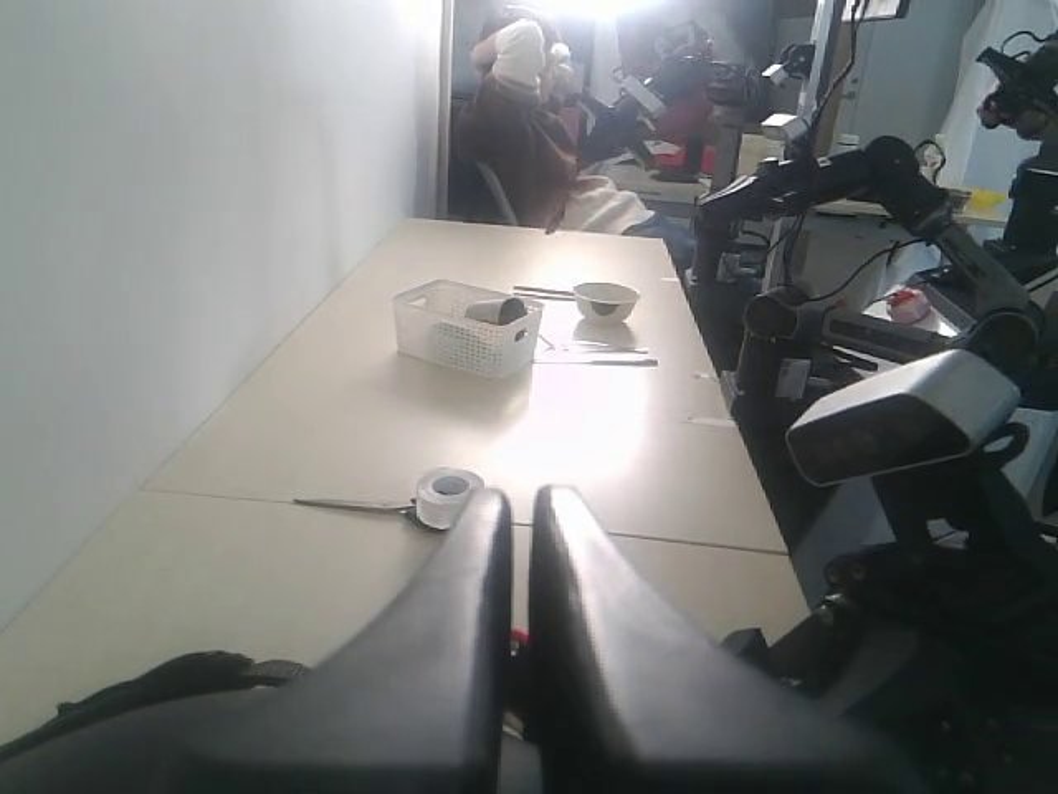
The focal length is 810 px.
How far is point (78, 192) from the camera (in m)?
0.64
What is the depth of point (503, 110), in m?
2.06
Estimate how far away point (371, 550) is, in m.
0.72
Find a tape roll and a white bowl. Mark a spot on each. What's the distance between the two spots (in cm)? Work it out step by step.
Tape roll: at (442, 492), depth ≈ 77.2 cm
White bowl: at (607, 305), depth ≈ 127.4 cm
Gap across the image ≈ 29.7 cm
Depth gap = 127.4 - 77.2 = 50.2 cm
Total distance = sqrt(gap across the image^2 + depth gap^2) = sqrt(29.7^2 + 50.2^2) = 58.3 cm
